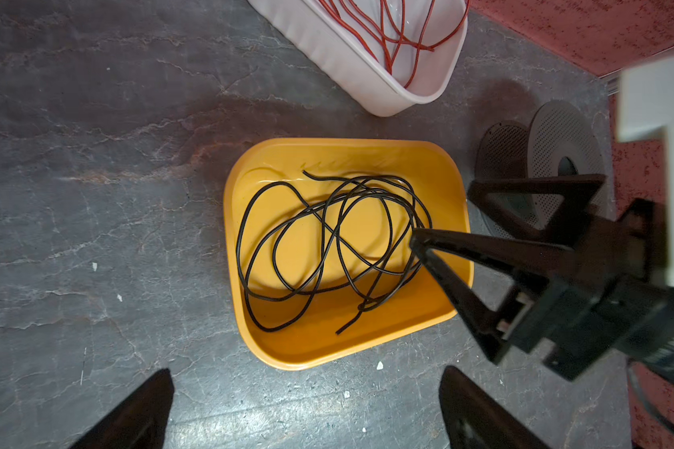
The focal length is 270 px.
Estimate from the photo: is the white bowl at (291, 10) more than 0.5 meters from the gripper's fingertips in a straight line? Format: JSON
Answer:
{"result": false}
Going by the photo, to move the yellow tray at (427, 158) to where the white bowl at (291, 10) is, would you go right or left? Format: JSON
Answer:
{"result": "left"}
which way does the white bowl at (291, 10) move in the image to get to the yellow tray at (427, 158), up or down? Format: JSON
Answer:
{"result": "down"}
